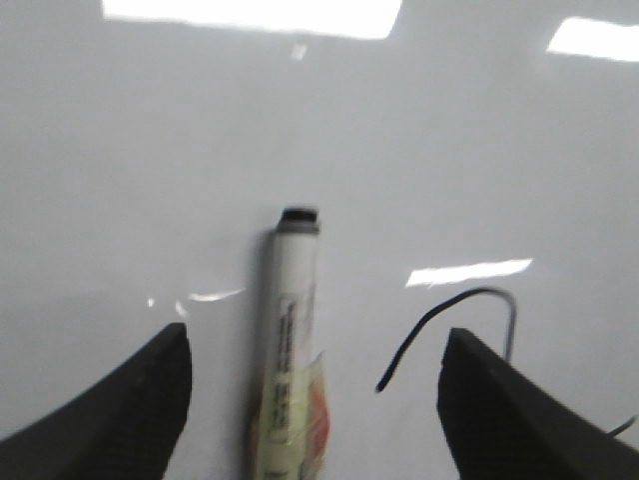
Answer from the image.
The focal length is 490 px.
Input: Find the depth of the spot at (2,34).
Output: 15.0 cm.
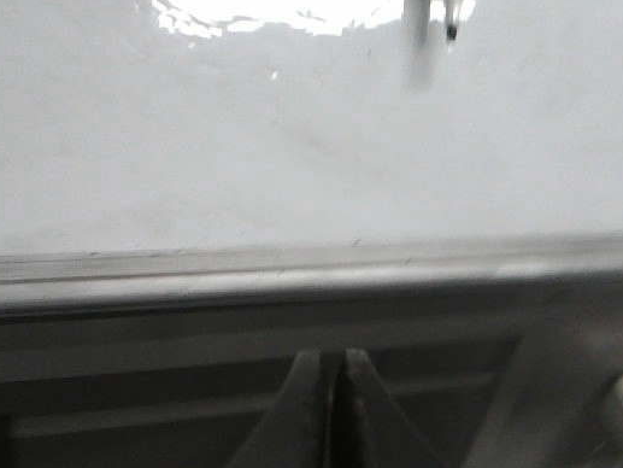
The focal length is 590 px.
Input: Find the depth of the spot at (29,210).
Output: 23.6 cm.
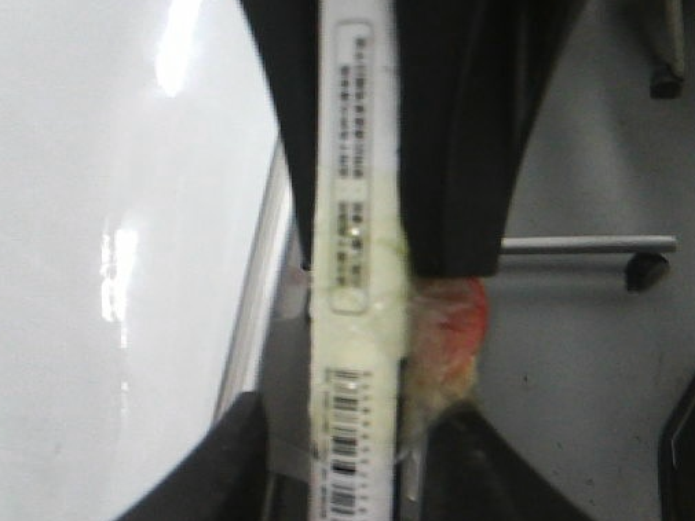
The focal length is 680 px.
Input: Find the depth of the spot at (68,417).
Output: 31.5 cm.
